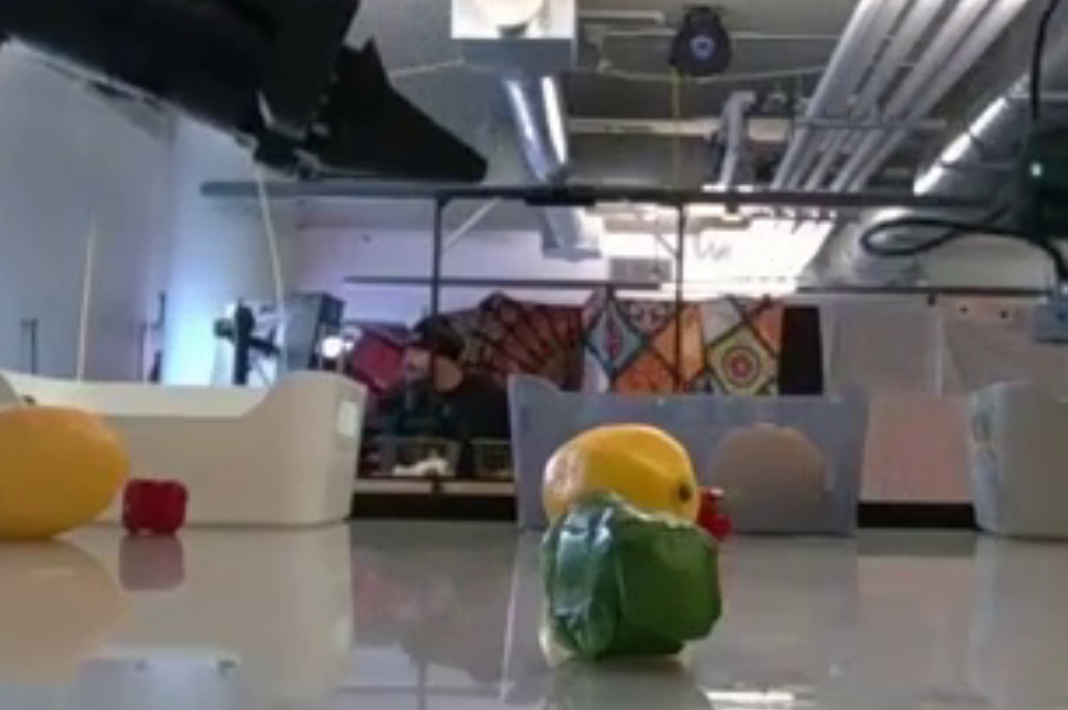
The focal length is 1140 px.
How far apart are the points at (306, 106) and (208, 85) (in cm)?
8.1
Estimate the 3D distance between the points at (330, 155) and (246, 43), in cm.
5.5
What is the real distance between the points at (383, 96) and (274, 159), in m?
0.090
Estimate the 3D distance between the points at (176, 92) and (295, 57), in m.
0.090
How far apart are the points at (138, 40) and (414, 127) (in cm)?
11.4
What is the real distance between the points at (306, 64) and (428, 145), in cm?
9.9
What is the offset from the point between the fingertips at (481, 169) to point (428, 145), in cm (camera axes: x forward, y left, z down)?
-1.9, 2.1, -0.8
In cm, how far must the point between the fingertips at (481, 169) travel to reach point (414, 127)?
3.8
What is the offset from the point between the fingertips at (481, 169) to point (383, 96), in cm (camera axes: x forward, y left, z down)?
-3.4, 3.8, -2.6
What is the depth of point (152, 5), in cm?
45.5
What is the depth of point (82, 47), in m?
0.458
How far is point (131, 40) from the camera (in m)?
0.456
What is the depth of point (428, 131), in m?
0.505
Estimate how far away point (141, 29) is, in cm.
45.5
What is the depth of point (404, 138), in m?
0.500
